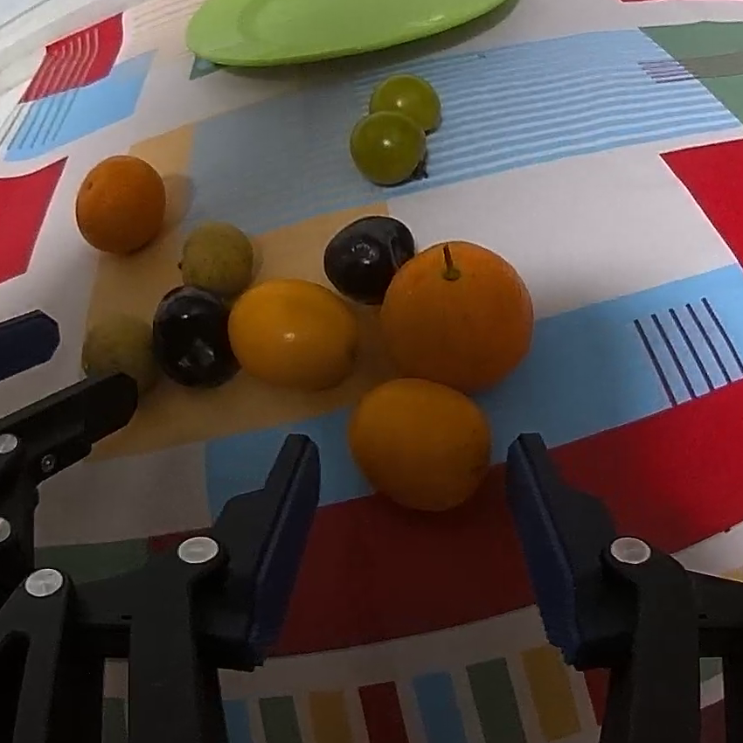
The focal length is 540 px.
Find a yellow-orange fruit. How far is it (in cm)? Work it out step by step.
Pixel: (294, 334)
Endpoints: (228, 324), (359, 344)
Apparent span = sqrt((359 - 228)^2 + (344 - 324)^2) = 133 px
Real span ≈ 3.7 cm
Distance = focal length * real span / apparent span = 540 * 3.7 / 133 = 15.0 cm
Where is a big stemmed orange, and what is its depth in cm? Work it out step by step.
Pixel: (458, 315)
Endpoints: (385, 296), (531, 334)
Apparent span = sqrt((531 - 385)^2 + (334 - 296)^2) = 151 px
Real span ≈ 3.8 cm
Distance = focal length * real span / apparent span = 540 * 3.8 / 151 = 13.6 cm
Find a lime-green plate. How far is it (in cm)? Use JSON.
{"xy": [357, 0], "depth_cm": 31.4}
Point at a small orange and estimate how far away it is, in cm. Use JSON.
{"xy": [420, 443], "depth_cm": 11.5}
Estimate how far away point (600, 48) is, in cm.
25.0
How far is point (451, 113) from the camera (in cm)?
22.7
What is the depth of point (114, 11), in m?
0.369
